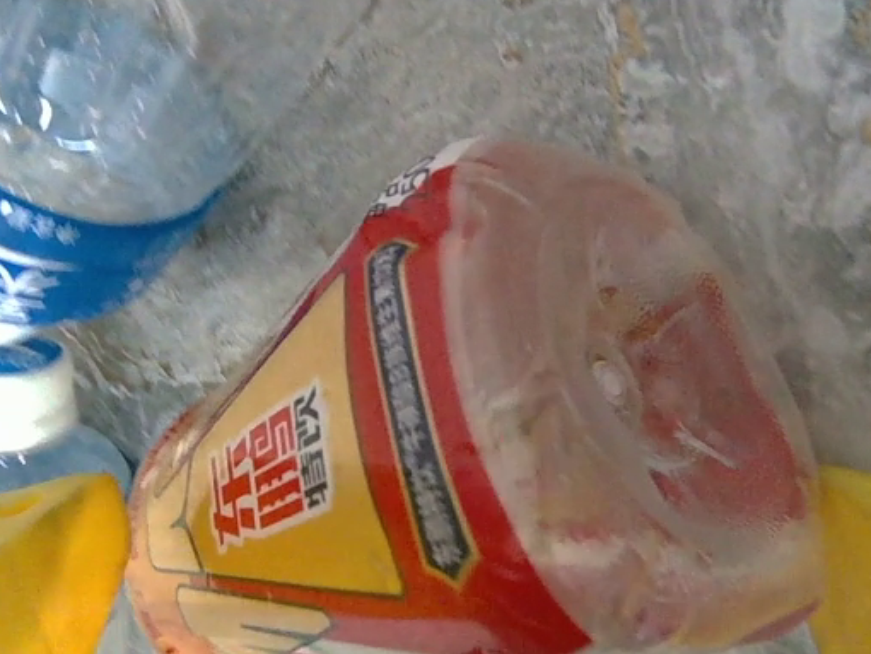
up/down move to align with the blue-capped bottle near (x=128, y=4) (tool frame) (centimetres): up by 6
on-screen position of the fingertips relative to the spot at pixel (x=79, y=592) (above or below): above
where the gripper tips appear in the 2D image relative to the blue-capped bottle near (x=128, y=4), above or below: below
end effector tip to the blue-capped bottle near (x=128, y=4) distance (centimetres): 8
